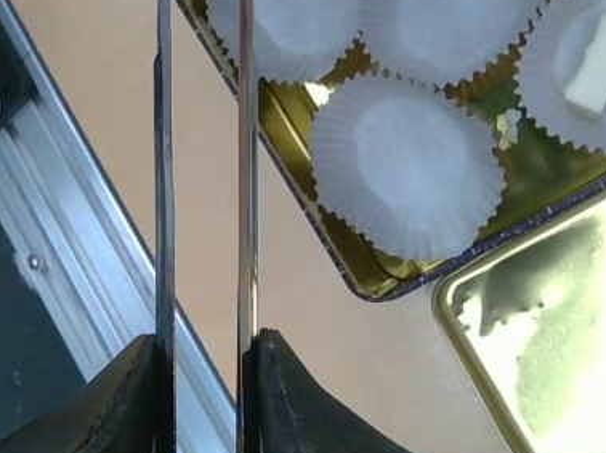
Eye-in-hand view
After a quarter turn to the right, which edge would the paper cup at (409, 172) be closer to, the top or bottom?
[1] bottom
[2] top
1

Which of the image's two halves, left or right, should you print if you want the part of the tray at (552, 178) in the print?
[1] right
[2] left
1

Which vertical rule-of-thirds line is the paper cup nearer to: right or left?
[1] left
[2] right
2

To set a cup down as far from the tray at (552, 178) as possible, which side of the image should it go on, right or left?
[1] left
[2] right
1

